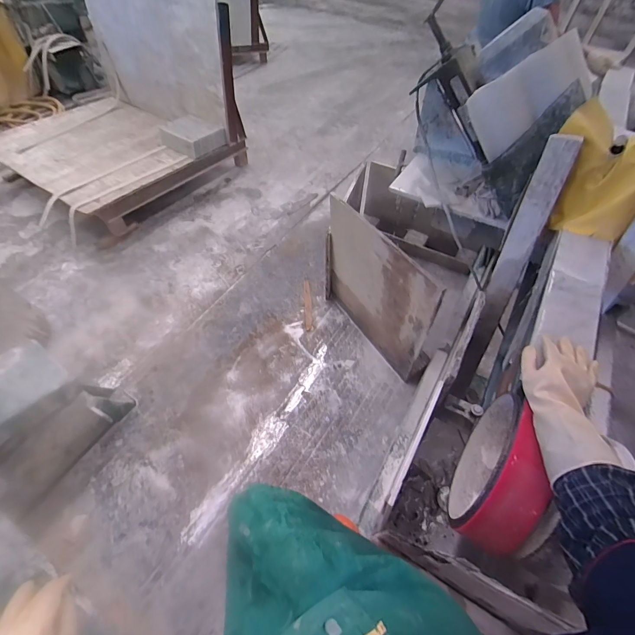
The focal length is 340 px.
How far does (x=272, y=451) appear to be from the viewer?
4.034 ft

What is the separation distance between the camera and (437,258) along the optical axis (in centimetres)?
169.1

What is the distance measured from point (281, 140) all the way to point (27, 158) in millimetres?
1532

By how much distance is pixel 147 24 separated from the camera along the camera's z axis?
1.848 m

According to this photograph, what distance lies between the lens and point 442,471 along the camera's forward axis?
1200mm

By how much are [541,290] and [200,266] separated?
60.31 inches

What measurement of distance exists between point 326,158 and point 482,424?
2162 mm

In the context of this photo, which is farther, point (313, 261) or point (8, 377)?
point (313, 261)

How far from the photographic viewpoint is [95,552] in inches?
40.98

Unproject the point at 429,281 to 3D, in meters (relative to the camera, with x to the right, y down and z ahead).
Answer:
(0.315, -0.101, 0.946)

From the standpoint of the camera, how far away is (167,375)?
1.435 metres

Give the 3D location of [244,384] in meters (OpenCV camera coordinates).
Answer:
(-0.300, 0.276, 1.384)

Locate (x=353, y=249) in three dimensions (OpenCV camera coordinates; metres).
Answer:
(0.132, -0.250, 1.235)

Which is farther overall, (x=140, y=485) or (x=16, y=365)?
(x=140, y=485)

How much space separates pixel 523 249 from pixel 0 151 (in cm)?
264.8

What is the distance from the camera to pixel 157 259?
1.784 meters

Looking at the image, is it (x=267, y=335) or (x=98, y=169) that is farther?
(x=98, y=169)

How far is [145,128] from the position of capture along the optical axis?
2.081 m

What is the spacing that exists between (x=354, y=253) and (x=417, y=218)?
69.7cm

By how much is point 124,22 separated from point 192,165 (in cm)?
87.4

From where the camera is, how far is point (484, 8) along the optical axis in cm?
144.1

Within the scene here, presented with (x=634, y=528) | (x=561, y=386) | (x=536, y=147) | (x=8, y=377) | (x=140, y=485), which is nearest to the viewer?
(x=634, y=528)

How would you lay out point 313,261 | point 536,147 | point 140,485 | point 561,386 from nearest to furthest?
point 561,386
point 536,147
point 140,485
point 313,261
